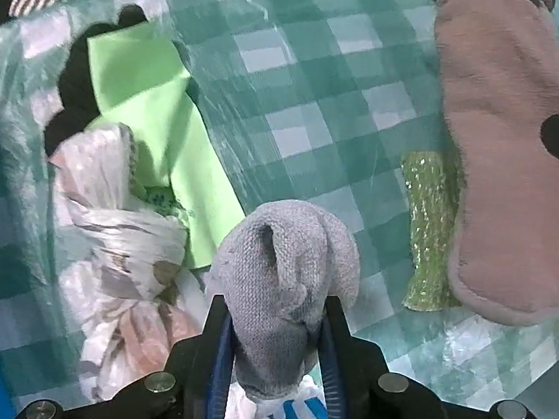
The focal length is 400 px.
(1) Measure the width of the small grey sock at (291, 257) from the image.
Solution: About 3.5 centimetres.
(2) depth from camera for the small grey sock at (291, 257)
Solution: Estimated at 10.5 centimetres.
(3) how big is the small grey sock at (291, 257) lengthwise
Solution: Around 5.1 centimetres long.
